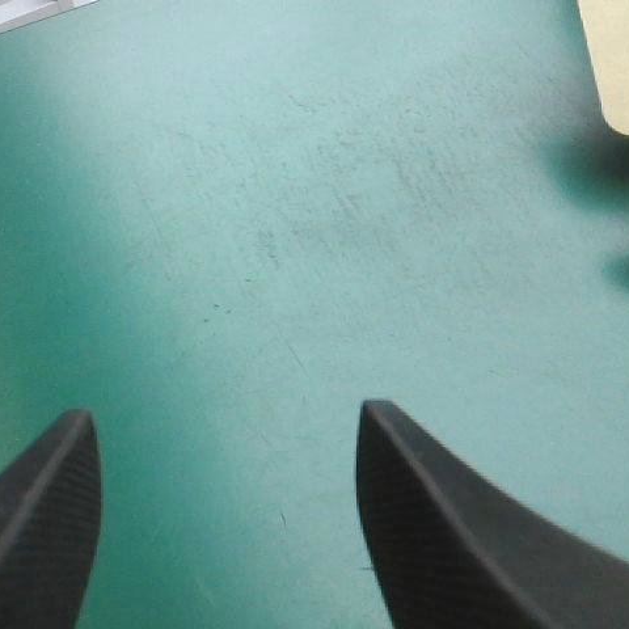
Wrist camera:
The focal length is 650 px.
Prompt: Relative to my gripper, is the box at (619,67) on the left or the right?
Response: Right

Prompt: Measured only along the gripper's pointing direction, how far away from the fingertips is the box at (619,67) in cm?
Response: 35.2 cm

